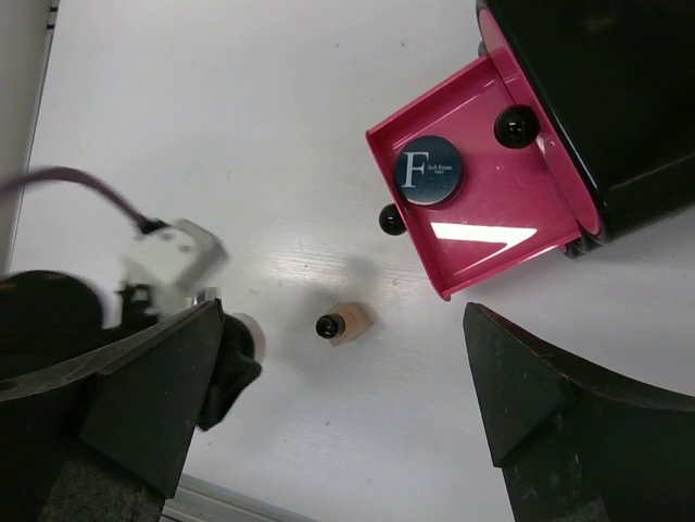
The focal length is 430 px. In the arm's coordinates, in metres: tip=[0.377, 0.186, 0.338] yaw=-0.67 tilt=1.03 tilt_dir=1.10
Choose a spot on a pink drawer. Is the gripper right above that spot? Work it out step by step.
Pink drawer: pixel (510, 219)
Where the gripper would land: (450, 314)
Gap right in the image ≈ 0.063 m
Gap up in the image ≈ 0.082 m
Image right, in the arm's axes = (cos(yaw), sin(yaw)) = (cos(-0.67), sin(-0.67)) = (0.784, -0.621)
Image up, in the arm's axes = (-sin(yaw), cos(yaw)) = (0.621, 0.784)
Move = gap right · image right + gap up · image up = 0.063 · (0.784, -0.621) + 0.082 · (0.621, 0.784) = (0.100, 0.025) m
Target = tip + move = (0.377, 0.186) + (0.100, 0.025) = (0.477, 0.211) m
Distance to move = √(0.100² + 0.025²) = 0.103 m
Lined up (within 0.02 m)? 0.103 ≥ 0.02, so no
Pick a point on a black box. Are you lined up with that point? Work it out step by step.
Black box: pixel (620, 98)
Where the gripper would land: (450, 314)
Gap right in the image ≈ 0.126 m
Gap up in the image ≈ 0.128 m
Image right, in the arm's axes = (cos(yaw), sin(yaw)) = (cos(-0.67), sin(-0.67)) = (0.784, -0.621)
Image up, in the arm's axes = (-sin(yaw), cos(yaw)) = (0.621, 0.784)
Move = gap right · image right + gap up · image up = 0.126 · (0.784, -0.621) + 0.128 · (0.621, 0.784) = (0.178, 0.022) m
Target = tip + move = (0.377, 0.186) + (0.178, 0.022) = (0.555, 0.208) m
Distance to move = √(0.178² + 0.022²) = 0.179 m
Lined up (within 0.02 m)? 0.179 ≥ 0.02, so no
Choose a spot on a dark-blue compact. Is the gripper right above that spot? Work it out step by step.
Dark-blue compact: pixel (428, 172)
Where the gripper would land: (450, 314)
Gap right in the image ≈ -0.006 m
Gap up in the image ≈ 0.124 m
Image right, in the arm's axes = (cos(yaw), sin(yaw)) = (cos(-0.67), sin(-0.67)) = (0.784, -0.621)
Image up, in the arm's axes = (-sin(yaw), cos(yaw)) = (0.621, 0.784)
Move = gap right · image right + gap up · image up = -0.006 · (0.784, -0.621) + 0.124 · (0.621, 0.784) = (0.072, 0.101) m
Target = tip + move = (0.377, 0.186) + (0.072, 0.101) = (0.449, 0.287) m
Distance to move = √(0.072² + 0.101²) = 0.124 m
Lined up (within 0.02 m)? 0.124 ≥ 0.02, so no
